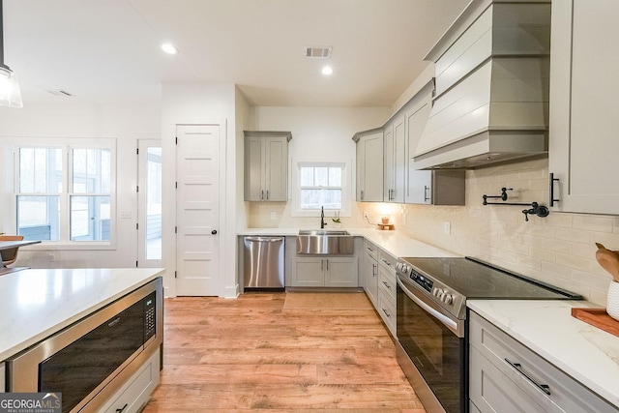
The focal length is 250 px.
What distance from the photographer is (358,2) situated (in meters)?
2.09

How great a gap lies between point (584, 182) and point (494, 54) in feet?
2.79

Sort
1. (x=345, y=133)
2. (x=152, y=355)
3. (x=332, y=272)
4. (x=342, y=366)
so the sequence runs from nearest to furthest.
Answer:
(x=152, y=355), (x=342, y=366), (x=332, y=272), (x=345, y=133)

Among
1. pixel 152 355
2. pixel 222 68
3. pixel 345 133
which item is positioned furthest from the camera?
pixel 345 133

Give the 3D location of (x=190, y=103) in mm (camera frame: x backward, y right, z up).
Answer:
(-3613, -1697, 1457)

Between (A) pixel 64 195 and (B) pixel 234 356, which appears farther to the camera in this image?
(A) pixel 64 195

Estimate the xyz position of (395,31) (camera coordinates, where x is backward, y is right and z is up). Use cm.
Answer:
(-244, 82, 168)

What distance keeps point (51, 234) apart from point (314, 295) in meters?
4.81

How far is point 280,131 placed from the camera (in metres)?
4.41

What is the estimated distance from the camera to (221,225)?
3645 millimetres

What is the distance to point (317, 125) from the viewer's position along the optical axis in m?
4.47

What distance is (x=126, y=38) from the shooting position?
2627 mm

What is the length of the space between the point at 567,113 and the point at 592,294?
0.94m

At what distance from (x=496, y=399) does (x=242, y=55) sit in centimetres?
352

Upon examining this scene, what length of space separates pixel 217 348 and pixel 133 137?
3951 mm

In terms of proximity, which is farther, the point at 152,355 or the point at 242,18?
the point at 242,18

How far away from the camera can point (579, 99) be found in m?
1.03

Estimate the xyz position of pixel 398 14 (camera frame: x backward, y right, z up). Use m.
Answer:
(-2.21, 0.78, 1.68)

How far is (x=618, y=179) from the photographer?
35.4 inches

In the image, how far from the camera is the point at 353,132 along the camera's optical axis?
4.50m

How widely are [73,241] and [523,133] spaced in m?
6.28

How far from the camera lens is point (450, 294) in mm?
1426

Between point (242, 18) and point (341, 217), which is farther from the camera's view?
point (341, 217)
